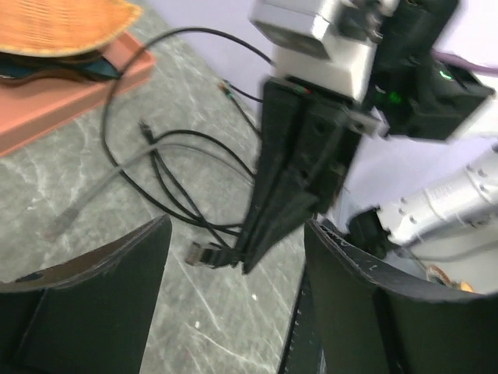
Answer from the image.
Question: Give the horizontal offset in the image from the fingertips to the terracotta tray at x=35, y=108. In inches, please.
Answer: That's 9.9 inches to the left.

Question: Please report the distance between the fingertips and the tan fan-shaped basket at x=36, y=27. In inches, please.
Answer: 15.8 inches in a straight line.

Question: How far is the terracotta tray from me, looking through this camera in inches?
Answer: Looks like 14.1 inches.

